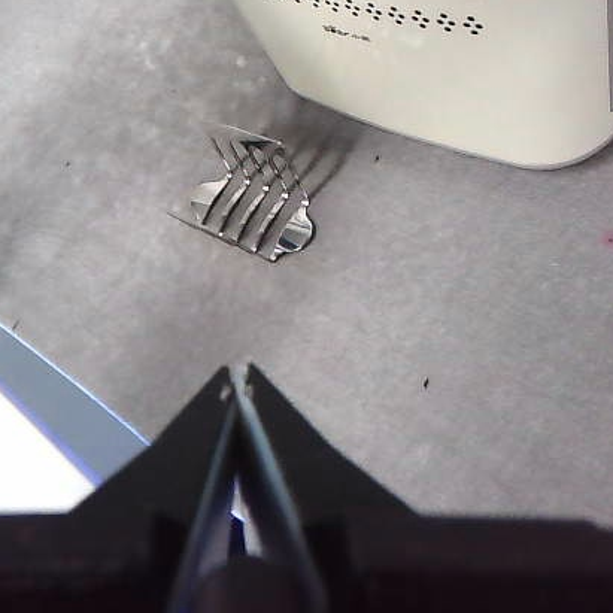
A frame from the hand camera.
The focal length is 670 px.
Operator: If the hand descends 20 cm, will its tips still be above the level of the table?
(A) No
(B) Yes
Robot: B
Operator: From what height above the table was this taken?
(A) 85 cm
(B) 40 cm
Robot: B
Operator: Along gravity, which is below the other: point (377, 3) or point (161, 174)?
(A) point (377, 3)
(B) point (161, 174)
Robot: B
